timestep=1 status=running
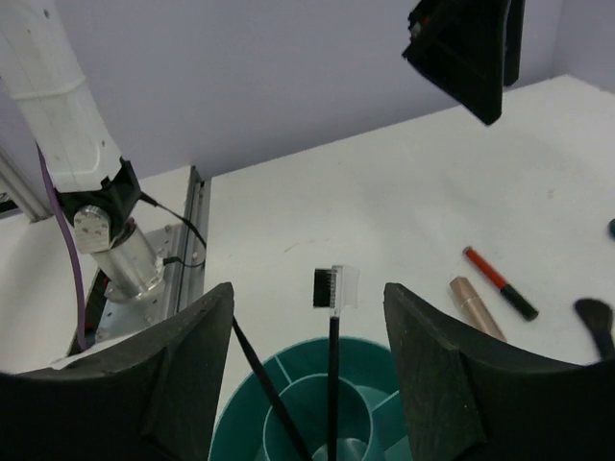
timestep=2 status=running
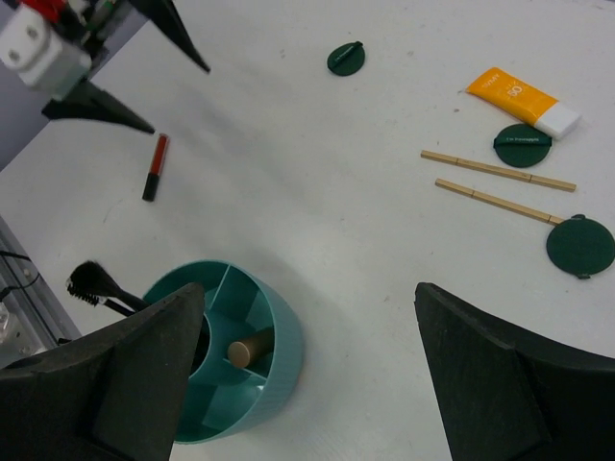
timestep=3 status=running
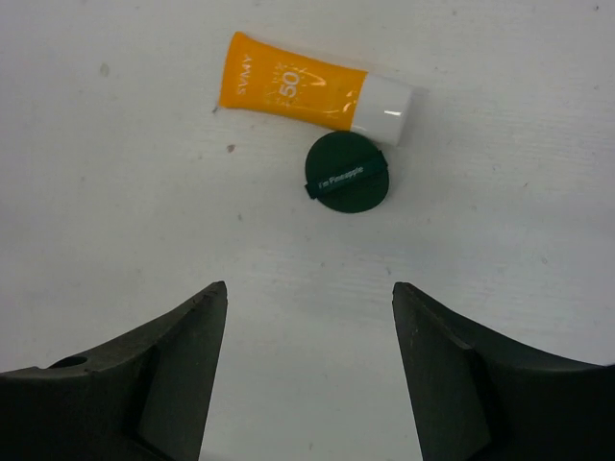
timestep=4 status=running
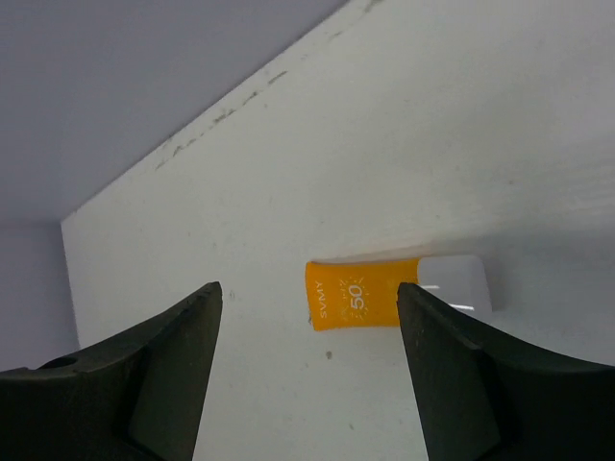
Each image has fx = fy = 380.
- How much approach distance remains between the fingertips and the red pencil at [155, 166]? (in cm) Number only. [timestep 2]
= 33.8
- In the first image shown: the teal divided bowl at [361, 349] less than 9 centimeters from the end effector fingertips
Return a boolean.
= false
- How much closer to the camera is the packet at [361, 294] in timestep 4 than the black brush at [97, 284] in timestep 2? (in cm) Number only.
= 5.6
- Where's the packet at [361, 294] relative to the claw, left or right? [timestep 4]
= right
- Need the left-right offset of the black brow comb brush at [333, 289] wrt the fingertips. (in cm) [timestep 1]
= right: 1.4
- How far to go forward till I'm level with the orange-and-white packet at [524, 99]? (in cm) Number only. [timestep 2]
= 28.4
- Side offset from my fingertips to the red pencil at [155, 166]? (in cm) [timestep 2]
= left: 21.3
